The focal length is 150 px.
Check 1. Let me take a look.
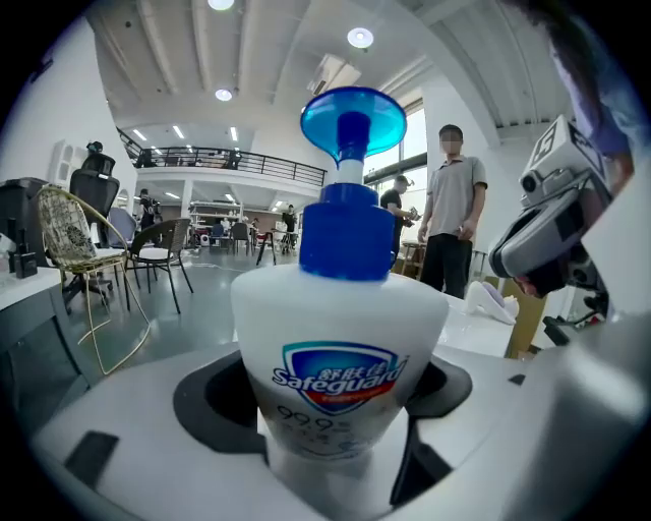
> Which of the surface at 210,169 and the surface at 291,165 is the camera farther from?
The surface at 291,165
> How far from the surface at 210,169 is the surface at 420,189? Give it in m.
Approx. 6.46 meters
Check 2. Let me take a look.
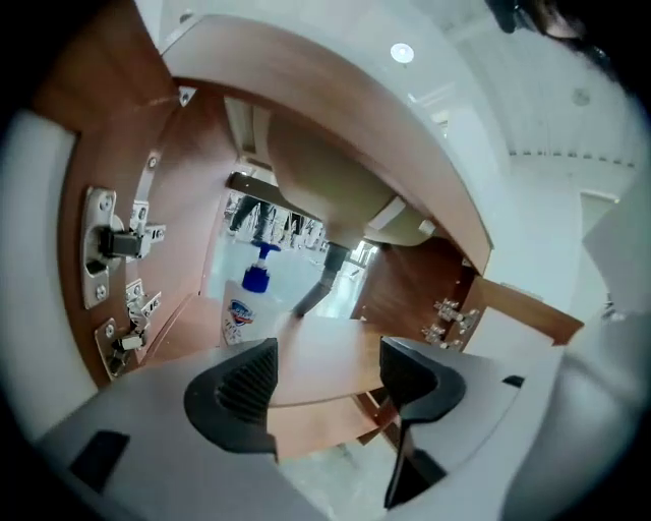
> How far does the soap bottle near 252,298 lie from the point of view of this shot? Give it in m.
Approx. 0.16 meters
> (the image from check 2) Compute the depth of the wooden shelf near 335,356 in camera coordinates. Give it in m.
Approx. 0.29 meters
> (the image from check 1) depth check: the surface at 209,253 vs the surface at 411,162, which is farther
The surface at 209,253
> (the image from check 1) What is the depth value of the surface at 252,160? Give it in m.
Approx. 4.87 meters
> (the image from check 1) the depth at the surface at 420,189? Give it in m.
Approx. 2.83 meters
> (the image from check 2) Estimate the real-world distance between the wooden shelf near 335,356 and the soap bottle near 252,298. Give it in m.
Approx. 0.22 meters
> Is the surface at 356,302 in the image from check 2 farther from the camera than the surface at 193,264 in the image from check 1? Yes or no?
No
